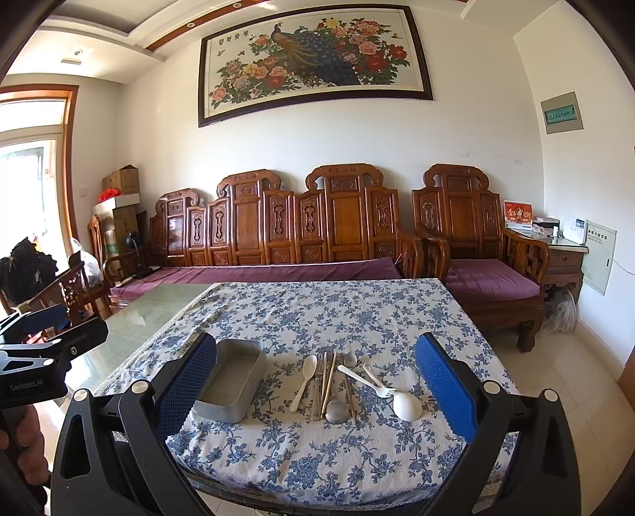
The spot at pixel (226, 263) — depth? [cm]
Approximately 177.2 cm.
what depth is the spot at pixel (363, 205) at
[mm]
The spot at pixel (363, 205) sits about 1561 mm away.
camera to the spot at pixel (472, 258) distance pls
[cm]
Looks like 144.7 cm.
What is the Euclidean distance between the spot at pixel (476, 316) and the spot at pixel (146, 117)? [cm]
approx 306.0 cm
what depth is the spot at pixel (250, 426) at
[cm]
Close to 36.8 cm.
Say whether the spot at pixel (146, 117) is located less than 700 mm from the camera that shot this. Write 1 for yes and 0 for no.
0
